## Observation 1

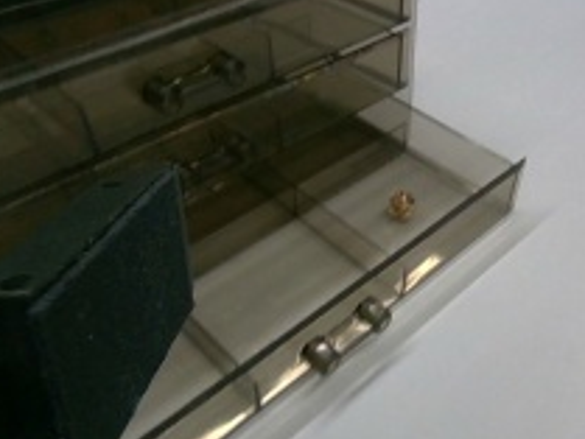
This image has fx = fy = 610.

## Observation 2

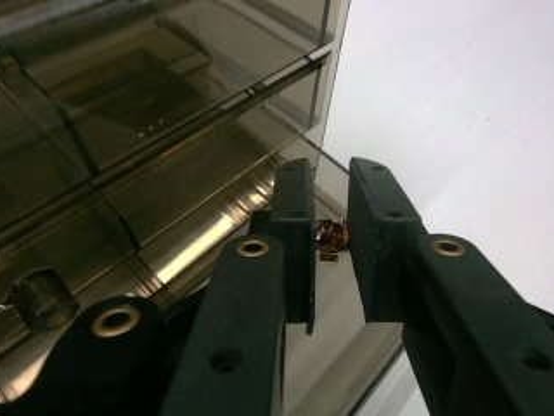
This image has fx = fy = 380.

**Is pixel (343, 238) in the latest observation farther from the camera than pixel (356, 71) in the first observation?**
no

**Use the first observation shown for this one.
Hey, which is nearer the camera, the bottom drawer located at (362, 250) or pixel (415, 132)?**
the bottom drawer located at (362, 250)

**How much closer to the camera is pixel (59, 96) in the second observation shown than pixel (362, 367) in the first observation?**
15.7 centimeters

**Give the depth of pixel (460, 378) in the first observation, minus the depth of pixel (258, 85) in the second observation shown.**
11.1 centimeters

